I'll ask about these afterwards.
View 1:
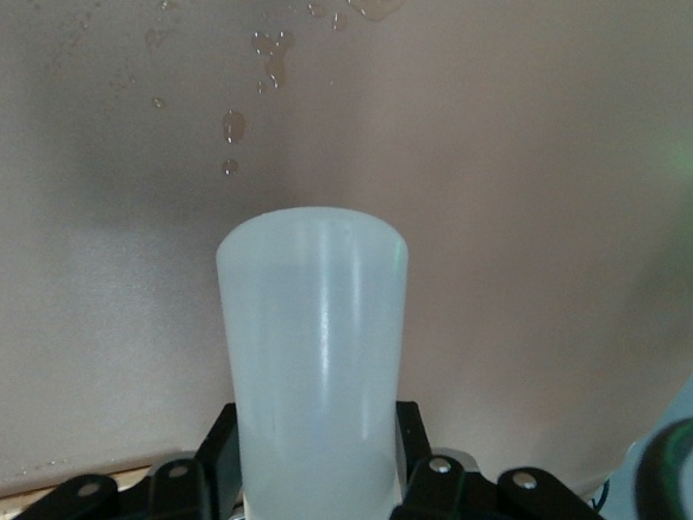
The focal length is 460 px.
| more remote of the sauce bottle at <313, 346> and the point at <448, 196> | The point at <448, 196> |
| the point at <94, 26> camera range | 222mm |
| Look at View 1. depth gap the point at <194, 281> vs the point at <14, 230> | 63mm |
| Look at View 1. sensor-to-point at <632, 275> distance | 538mm |
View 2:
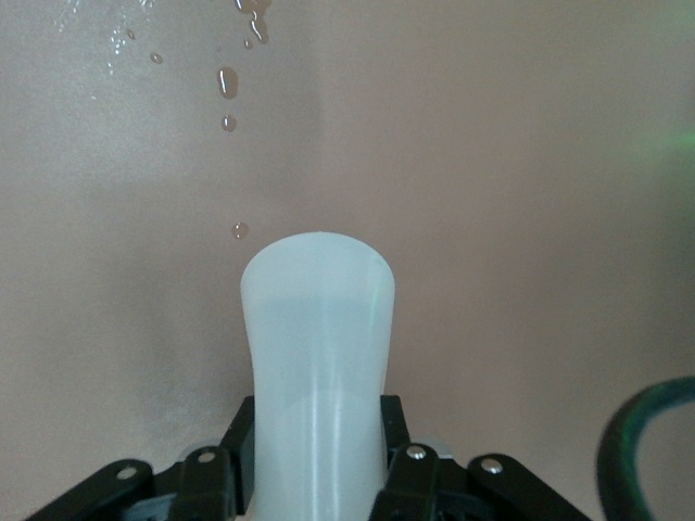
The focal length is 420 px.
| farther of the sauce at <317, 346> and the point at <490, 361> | The point at <490, 361> |
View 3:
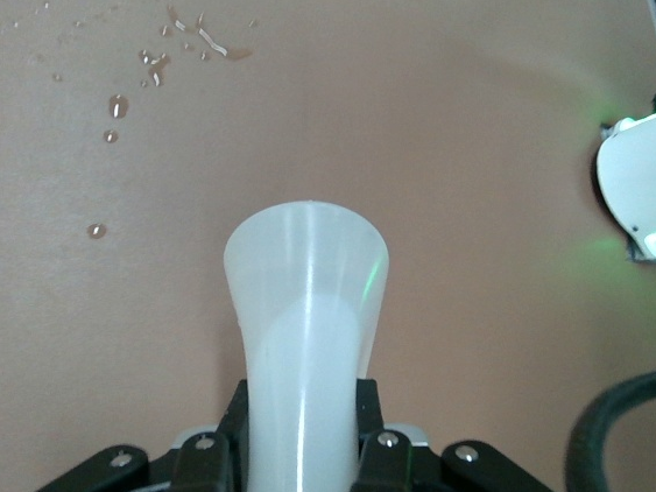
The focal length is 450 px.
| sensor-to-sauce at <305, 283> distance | 160mm |
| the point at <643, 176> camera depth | 493mm |
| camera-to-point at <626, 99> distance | 632mm |
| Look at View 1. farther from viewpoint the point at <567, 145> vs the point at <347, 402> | The point at <567, 145> |
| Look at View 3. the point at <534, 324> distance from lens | 452mm |
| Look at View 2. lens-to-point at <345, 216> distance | 324mm |
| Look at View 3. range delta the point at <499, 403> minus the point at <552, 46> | -180mm |
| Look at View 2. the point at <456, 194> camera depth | 360mm |
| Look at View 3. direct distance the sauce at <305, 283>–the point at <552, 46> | 601mm |
